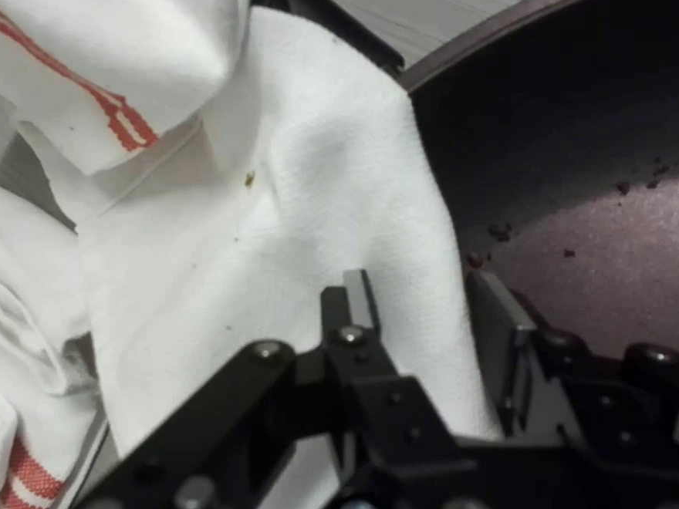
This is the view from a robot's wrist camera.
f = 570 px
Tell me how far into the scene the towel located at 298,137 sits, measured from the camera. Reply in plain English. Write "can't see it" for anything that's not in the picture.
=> The towel located at 298,137 lies at roughly 152 mm from the camera.
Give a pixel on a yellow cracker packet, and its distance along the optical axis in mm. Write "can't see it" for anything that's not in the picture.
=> can't see it
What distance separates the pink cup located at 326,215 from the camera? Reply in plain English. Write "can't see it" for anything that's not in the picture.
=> can't see it
